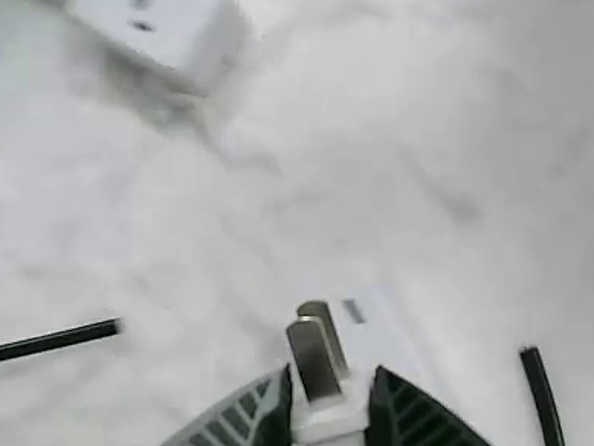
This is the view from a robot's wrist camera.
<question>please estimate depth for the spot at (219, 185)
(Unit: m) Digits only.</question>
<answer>0.209</answer>
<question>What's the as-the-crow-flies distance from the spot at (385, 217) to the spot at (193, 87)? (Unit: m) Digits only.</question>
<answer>0.068</answer>
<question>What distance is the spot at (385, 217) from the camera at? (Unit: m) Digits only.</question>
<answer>0.195</answer>
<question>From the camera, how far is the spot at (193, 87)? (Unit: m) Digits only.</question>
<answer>0.207</answer>
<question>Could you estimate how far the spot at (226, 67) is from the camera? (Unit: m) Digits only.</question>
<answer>0.208</answer>
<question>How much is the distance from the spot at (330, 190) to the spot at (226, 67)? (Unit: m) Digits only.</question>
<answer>0.048</answer>
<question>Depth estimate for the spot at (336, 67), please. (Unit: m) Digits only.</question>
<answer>0.199</answer>
